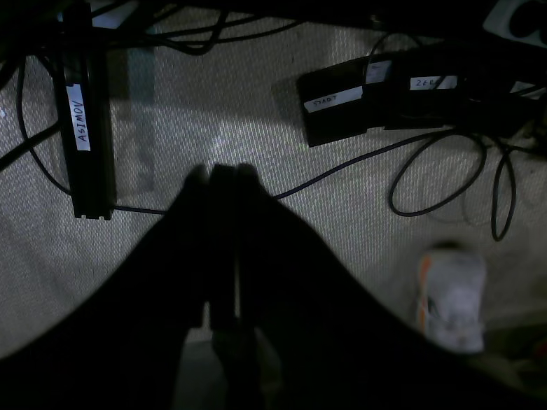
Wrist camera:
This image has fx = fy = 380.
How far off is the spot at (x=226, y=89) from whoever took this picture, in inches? Close to 21.7 inches.
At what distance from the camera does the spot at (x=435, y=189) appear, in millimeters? It's roughly 703 millimeters from the lens.
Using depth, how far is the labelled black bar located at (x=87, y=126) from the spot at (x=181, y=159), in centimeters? 15.2 centimeters or so.
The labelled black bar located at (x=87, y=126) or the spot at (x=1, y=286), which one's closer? The closer one is the labelled black bar located at (x=87, y=126).
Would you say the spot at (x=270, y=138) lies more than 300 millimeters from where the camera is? yes
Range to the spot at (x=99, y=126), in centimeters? About 49.2 centimeters from the camera.
